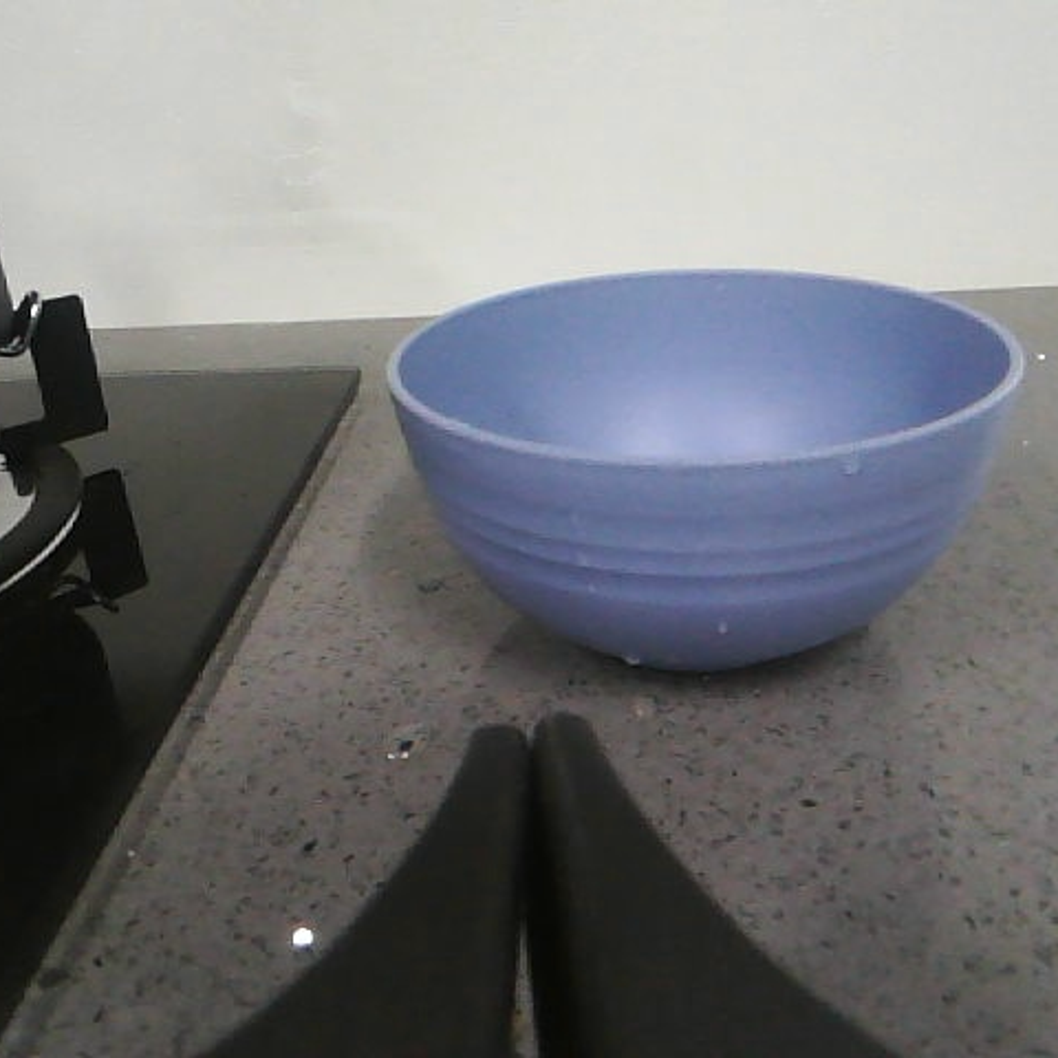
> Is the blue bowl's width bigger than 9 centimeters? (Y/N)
Y
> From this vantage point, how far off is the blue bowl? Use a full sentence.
The blue bowl sits 19.0 centimeters from the camera.
